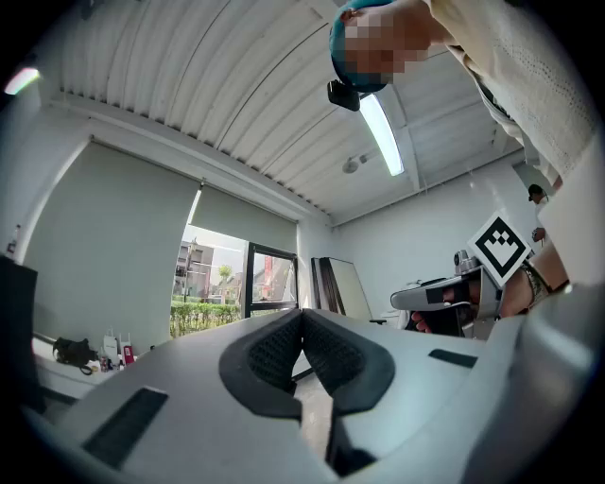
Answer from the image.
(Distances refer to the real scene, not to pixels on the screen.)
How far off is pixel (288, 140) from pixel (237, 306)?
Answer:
Estimated: 89.6 inches.
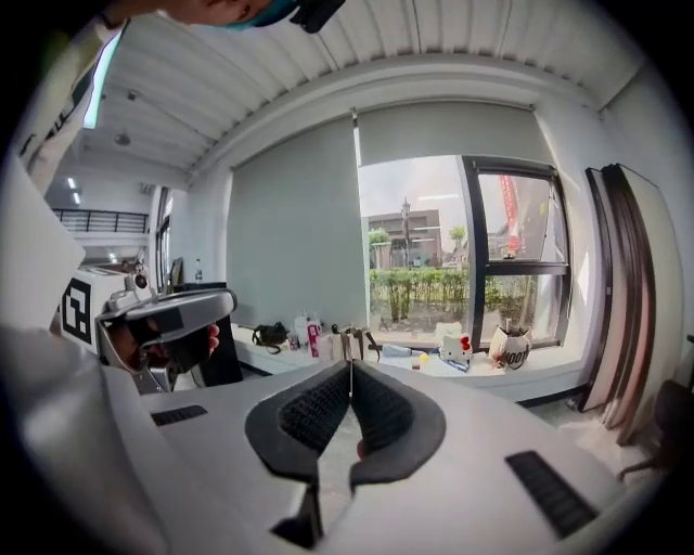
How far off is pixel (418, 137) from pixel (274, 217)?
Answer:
Estimated: 59.9 inches.
